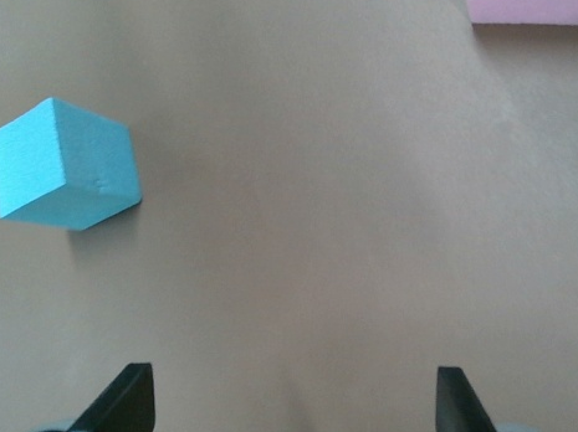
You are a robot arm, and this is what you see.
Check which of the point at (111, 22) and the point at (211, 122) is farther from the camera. My answer is the point at (111, 22).
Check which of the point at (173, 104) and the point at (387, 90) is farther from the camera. My answer is the point at (173, 104).
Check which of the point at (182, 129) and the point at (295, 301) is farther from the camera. My answer is the point at (182, 129).
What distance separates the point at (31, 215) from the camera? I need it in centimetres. Depth: 32.0 cm.
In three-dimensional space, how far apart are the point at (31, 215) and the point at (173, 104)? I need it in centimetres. The distance is about 11.6 cm.
